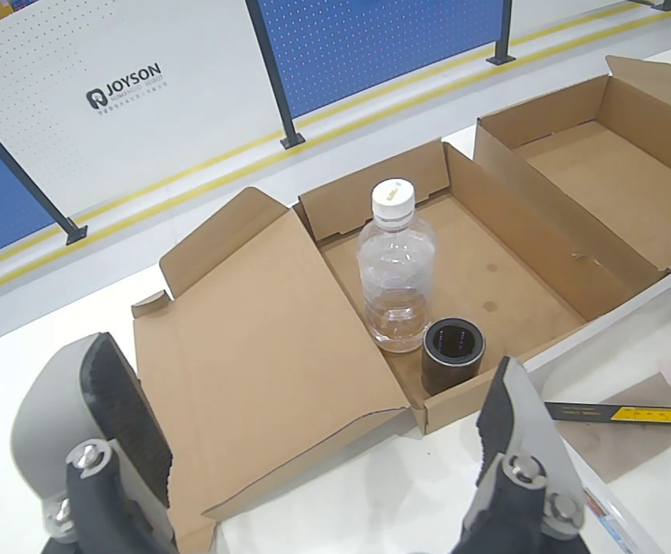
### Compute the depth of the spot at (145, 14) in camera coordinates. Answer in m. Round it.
1.84m

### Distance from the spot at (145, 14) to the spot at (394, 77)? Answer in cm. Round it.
142cm

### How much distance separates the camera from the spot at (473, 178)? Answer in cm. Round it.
49cm

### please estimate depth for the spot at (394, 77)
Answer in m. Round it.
2.51m

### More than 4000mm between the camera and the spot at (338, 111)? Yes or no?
No

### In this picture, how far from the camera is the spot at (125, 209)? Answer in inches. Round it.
90in

